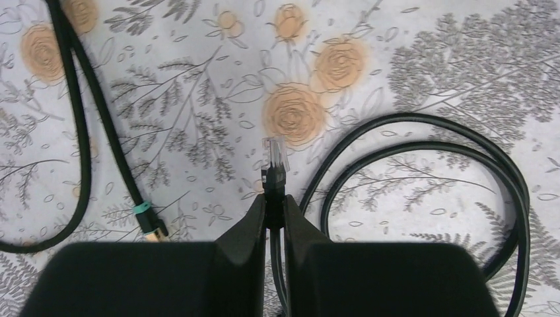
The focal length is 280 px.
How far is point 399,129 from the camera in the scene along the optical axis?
0.171 meters

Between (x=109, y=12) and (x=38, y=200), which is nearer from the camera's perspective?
(x=109, y=12)

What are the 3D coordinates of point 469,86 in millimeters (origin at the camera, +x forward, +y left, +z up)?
(159, -107, 43)

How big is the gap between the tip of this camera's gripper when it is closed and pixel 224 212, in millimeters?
68

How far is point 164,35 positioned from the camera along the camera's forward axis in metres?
0.182

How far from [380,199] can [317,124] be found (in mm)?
63

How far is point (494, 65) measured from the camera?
155 millimetres

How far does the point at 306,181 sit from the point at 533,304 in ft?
0.538

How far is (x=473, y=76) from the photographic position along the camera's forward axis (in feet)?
0.518

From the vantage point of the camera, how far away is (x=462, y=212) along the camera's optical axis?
17.5 centimetres

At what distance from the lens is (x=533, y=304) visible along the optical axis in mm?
180

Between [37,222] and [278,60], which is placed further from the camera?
[37,222]

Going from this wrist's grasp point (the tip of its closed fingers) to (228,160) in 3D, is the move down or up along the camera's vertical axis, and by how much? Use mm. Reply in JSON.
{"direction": "up", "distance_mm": 20}

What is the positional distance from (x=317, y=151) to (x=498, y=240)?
126mm

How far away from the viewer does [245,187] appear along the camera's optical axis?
195 mm

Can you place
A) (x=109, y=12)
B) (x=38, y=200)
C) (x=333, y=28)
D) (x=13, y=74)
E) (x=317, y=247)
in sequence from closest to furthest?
1. (x=317, y=247)
2. (x=333, y=28)
3. (x=109, y=12)
4. (x=13, y=74)
5. (x=38, y=200)

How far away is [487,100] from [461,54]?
0.030 m

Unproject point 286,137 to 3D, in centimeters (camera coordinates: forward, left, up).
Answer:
(18.3, -0.3, 1.5)

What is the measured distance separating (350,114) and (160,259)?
0.515 ft

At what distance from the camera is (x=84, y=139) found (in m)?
0.192

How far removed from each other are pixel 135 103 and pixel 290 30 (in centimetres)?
11.6

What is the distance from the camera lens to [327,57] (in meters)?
0.169

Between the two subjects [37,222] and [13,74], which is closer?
[13,74]

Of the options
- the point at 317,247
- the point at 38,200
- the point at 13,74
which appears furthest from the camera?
the point at 38,200

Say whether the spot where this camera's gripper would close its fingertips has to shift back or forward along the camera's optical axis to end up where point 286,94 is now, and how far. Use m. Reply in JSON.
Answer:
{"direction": "forward", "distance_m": 0.028}

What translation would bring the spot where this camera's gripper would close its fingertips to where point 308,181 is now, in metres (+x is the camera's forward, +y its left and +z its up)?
(0.038, -0.020, 0.005)

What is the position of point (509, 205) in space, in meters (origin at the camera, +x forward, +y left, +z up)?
(0.169, -0.138, -0.027)
